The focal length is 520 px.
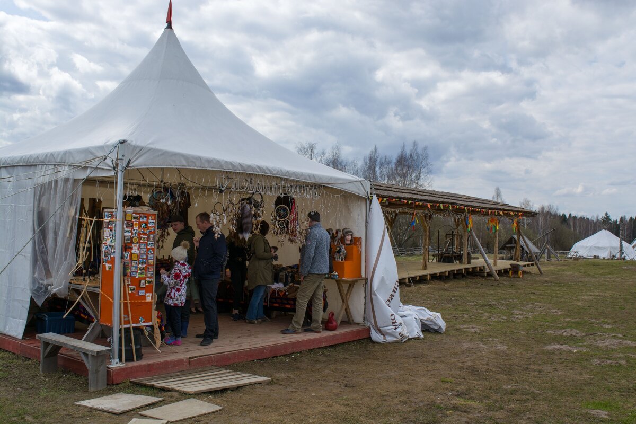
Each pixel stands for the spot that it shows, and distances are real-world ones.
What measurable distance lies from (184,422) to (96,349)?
3.91ft

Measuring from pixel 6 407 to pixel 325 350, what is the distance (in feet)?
11.6

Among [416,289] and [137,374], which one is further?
[416,289]

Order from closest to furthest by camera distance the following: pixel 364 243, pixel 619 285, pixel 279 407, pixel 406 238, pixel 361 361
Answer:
pixel 279 407
pixel 361 361
pixel 364 243
pixel 619 285
pixel 406 238

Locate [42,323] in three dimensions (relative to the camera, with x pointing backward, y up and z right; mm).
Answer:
(-5906, -1260, -3110)

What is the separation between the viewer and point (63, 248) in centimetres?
538

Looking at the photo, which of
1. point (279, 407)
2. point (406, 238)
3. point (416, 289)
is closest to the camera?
point (279, 407)

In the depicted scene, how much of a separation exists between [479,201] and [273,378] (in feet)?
50.3

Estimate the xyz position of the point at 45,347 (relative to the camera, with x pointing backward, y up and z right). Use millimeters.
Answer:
(-5043, -1311, -2625)

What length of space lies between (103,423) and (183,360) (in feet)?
4.66

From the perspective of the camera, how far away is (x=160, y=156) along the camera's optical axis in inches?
201

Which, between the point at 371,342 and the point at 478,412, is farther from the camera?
the point at 371,342

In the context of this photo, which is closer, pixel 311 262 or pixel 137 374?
pixel 137 374

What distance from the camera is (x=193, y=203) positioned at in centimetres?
970

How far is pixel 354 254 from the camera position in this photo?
23.3 ft

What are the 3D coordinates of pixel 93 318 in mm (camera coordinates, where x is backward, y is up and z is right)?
(-5617, -1142, -2411)

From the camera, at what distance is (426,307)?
433 inches

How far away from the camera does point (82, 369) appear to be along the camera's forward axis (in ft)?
16.4

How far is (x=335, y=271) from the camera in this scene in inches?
277

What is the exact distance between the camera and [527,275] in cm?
1917

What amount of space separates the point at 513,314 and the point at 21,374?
27.9 ft

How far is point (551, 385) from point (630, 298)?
949 cm

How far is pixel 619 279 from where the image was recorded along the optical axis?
18.3 meters
